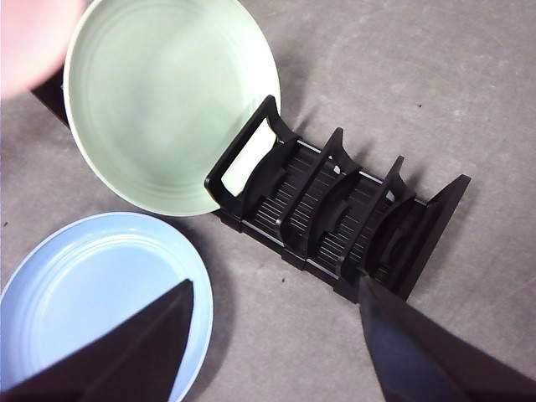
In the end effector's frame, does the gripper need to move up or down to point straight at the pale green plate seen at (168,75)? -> up
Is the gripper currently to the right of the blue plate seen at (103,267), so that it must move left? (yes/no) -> yes
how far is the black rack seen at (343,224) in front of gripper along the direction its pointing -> 22.2 centimetres
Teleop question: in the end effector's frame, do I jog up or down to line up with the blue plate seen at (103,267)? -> down
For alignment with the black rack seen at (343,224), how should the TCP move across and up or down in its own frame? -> right 6.5 centimetres, down 7.9 centimetres
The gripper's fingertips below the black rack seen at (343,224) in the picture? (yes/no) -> yes
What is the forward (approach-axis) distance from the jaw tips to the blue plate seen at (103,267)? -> 21.5 centimetres
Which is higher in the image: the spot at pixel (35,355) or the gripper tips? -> the gripper tips
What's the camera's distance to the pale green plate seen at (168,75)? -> 33.2 centimetres
